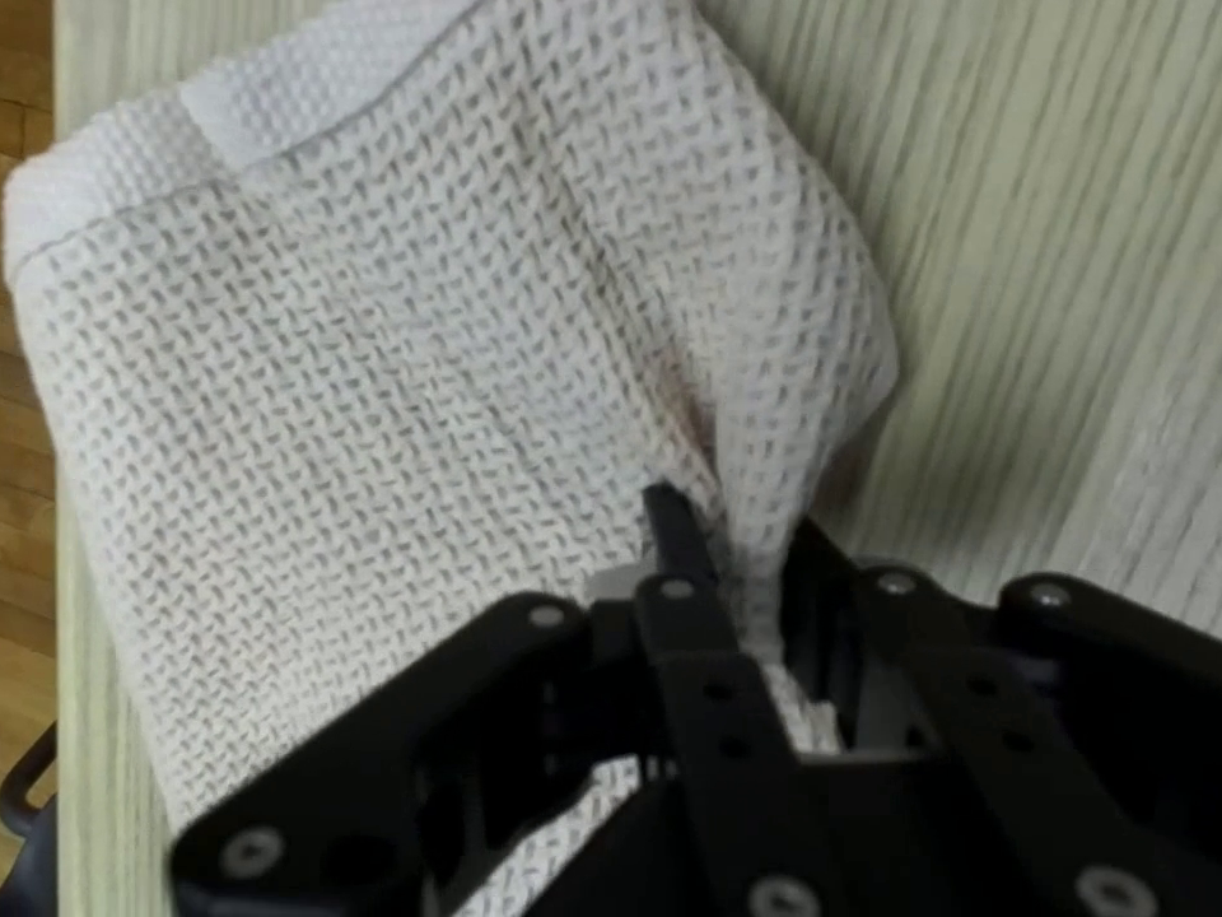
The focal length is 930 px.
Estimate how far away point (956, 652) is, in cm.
10.3
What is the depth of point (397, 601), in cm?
19.1
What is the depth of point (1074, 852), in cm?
7.4
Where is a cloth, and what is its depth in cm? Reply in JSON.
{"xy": [444, 282], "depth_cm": 16.9}
